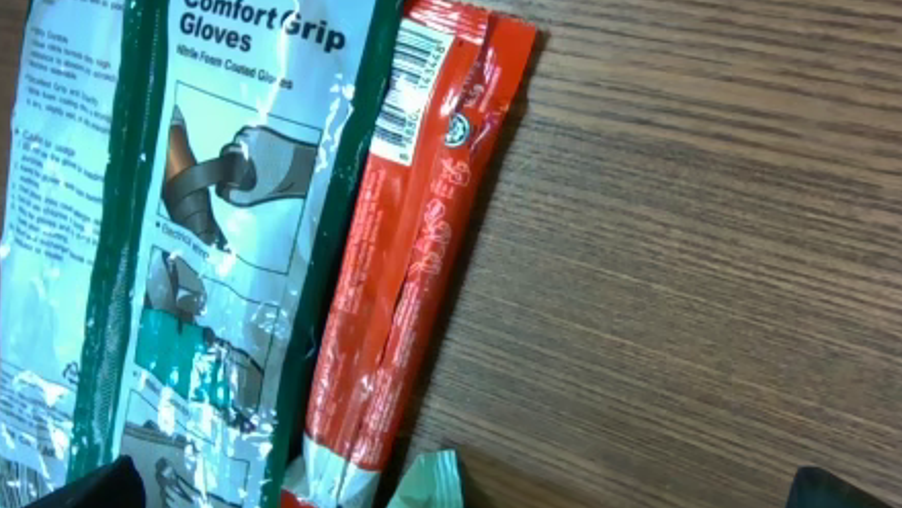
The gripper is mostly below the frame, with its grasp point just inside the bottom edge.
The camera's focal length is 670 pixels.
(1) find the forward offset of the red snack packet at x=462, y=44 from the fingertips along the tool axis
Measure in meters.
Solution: 0.088 m
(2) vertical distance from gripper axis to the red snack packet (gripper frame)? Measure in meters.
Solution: up 0.052 m
